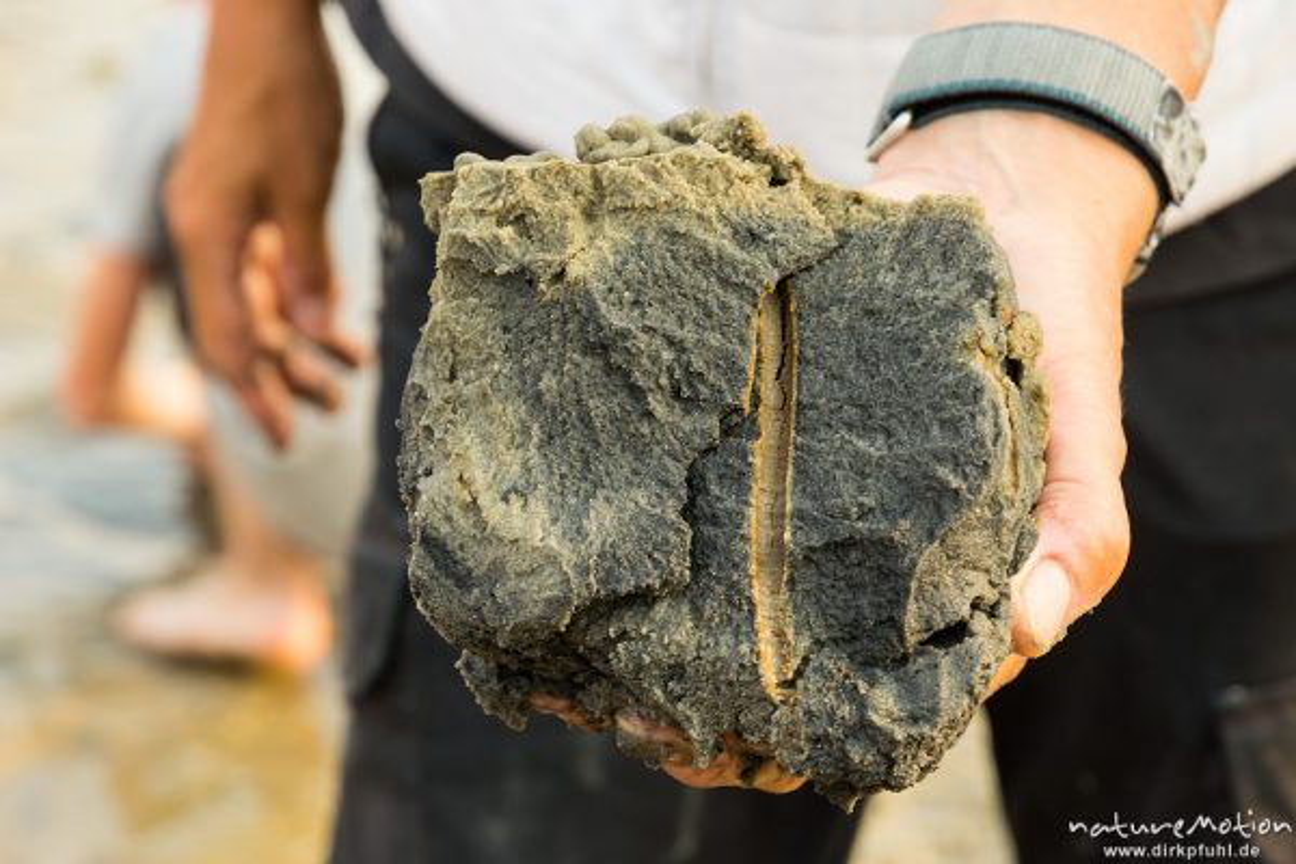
Does the width of the chunk of sediment at pixel column 724, row 446 exceed 10 centimetres? Return a boolean.

True

Need depth of the chunk of sediment at pixel column 724, row 446 from the camera.

51.7 centimetres

